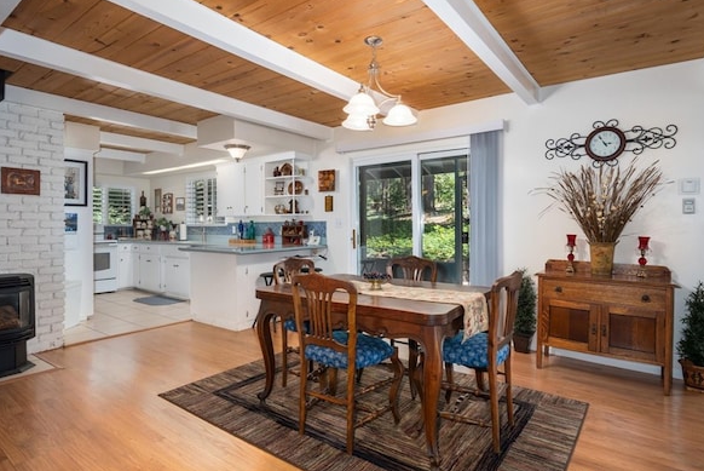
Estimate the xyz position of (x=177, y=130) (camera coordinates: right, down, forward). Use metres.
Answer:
(-2.18, -1.31, 5.08)

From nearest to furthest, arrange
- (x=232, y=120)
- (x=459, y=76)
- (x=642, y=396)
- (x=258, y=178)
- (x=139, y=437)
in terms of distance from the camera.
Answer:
(x=139, y=437) < (x=642, y=396) < (x=459, y=76) < (x=232, y=120) < (x=258, y=178)

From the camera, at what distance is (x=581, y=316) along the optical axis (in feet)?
10.9

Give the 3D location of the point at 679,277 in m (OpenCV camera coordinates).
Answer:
(2.59, 0.33, 3.32)

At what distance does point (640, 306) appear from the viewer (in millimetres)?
3098

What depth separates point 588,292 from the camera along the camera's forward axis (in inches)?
129

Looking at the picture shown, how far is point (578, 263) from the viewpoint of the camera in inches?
145

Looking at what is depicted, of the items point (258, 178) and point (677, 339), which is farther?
point (258, 178)

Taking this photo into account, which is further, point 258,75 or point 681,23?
point 258,75

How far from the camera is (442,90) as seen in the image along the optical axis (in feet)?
12.7

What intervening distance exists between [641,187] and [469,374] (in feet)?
6.84

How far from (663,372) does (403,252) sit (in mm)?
2600

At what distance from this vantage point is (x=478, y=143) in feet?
13.6

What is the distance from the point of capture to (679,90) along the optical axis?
3291 millimetres

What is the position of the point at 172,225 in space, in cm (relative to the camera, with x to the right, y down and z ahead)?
(-342, -19, 776)

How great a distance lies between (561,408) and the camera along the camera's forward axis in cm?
275

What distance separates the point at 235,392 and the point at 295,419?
0.62 m

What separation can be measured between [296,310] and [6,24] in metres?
2.52

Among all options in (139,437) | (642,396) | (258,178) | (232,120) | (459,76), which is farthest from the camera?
(258,178)

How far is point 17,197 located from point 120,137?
223cm

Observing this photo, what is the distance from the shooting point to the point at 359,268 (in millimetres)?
5249

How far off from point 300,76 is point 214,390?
2394 mm

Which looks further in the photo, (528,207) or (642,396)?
(528,207)
